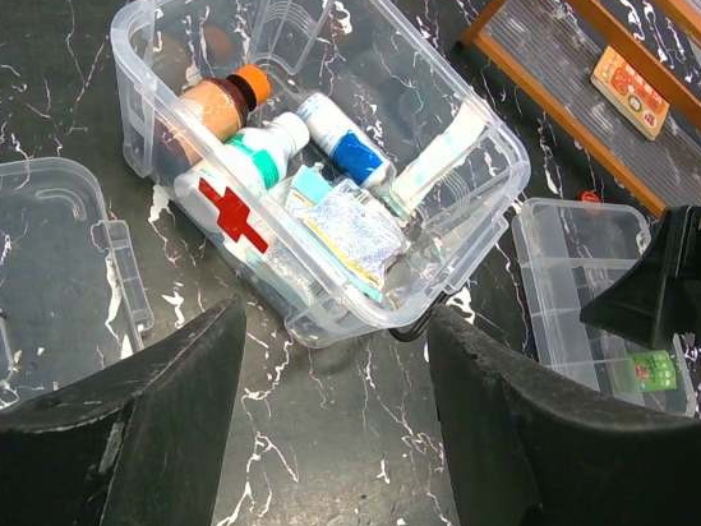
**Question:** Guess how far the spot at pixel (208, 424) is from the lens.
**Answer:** 11.4 cm

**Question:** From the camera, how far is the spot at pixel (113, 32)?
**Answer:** 23.8 cm

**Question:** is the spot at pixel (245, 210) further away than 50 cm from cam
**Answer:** no

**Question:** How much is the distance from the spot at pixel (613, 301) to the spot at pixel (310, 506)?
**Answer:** 27.0 cm

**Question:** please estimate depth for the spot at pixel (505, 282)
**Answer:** 44.1 cm

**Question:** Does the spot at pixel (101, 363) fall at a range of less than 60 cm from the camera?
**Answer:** yes

